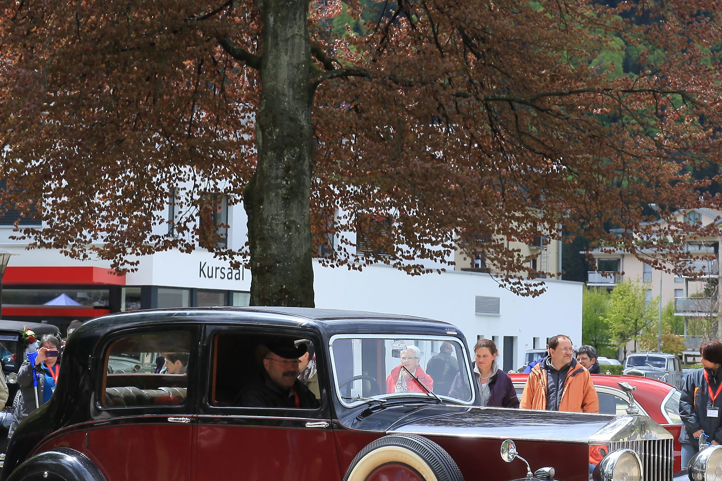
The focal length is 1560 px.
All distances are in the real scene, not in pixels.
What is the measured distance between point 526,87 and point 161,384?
266 inches

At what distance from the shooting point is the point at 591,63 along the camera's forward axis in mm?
16392

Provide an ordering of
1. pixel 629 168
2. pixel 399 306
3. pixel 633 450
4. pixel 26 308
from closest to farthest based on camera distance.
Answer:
pixel 633 450 → pixel 629 168 → pixel 26 308 → pixel 399 306

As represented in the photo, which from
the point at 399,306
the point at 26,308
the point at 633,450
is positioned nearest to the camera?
the point at 633,450

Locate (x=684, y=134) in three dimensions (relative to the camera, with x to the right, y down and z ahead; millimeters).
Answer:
(3137, -1032, 14971)

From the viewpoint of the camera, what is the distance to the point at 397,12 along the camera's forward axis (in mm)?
16951

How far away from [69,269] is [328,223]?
27.8 metres

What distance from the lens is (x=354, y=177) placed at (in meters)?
15.0

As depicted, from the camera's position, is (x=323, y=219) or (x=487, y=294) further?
(x=487, y=294)

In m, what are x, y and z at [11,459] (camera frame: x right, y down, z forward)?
(-2.20, 1.38, 10.09)

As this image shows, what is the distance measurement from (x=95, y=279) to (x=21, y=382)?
1031 inches

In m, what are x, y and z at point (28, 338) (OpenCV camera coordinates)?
(-4.21, 1.25, 20.34)

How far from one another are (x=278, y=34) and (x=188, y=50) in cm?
109

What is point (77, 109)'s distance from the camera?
14.6 m

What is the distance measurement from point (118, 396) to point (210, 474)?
87cm

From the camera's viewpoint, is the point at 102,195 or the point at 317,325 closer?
the point at 317,325

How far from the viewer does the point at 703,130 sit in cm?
1509

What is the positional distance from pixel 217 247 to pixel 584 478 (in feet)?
33.6

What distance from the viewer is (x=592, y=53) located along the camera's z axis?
16.1 metres

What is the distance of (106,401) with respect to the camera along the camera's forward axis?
9.52 metres

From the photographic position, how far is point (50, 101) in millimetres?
13897

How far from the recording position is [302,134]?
566 inches

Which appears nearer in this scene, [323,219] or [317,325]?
[317,325]
